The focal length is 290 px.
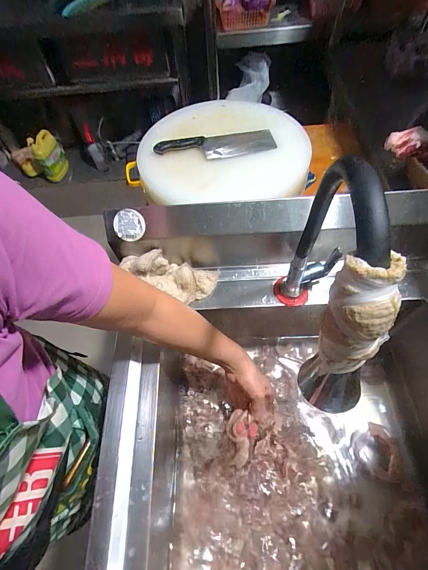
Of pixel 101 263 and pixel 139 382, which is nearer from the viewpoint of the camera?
pixel 101 263

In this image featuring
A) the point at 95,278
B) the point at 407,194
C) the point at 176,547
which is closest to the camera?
the point at 95,278

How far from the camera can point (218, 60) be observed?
3.088 ft

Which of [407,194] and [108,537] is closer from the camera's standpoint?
[108,537]

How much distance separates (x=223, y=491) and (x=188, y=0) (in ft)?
3.526

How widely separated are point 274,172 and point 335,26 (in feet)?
1.560

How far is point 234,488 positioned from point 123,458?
8.49 inches

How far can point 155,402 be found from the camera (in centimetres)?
43.2

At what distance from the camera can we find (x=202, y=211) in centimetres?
43.6

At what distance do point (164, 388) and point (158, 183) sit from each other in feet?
1.619

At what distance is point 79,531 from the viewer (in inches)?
25.69

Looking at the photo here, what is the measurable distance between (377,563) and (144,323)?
0.504 m

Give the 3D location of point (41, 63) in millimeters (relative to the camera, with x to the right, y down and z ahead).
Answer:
(-520, -670, 887)

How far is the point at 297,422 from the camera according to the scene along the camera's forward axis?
52.9 centimetres

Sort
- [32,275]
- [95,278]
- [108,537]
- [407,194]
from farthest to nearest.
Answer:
[407,194] > [108,537] > [95,278] > [32,275]

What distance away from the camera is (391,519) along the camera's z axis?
466 mm

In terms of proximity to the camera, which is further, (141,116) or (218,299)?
(141,116)

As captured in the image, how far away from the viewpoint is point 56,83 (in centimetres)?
93.6

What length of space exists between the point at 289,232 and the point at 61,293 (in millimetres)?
327

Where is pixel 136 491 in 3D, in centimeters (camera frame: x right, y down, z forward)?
(-9.9, 26.1, 37.2)

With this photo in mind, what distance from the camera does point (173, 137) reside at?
0.638 metres

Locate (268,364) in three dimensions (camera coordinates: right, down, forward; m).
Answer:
(0.112, 0.163, 0.603)

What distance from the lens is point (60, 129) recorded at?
4.131ft
